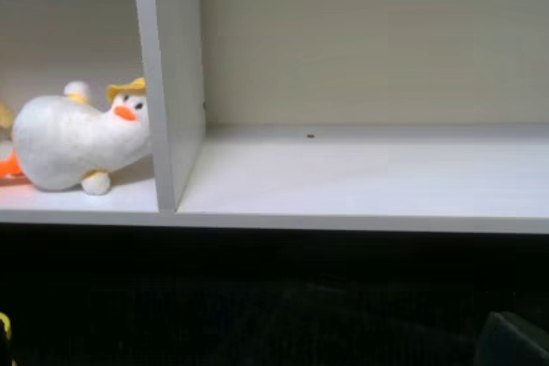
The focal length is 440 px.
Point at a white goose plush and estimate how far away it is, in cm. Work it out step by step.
Position in the image: (77, 143)
Opposite edges: (49, 96), (55, 189)
Apparent size = √((55 - 49)² + (189 - 96)²) = 93 px
Physical size ≈ 7.4 cm
Depth = focal length × physical size / apparent size = 440 × 7.4 / 93 = 35.0 cm
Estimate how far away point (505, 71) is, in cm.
44.9
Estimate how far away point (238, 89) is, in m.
0.47
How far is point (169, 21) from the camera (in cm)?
29.8
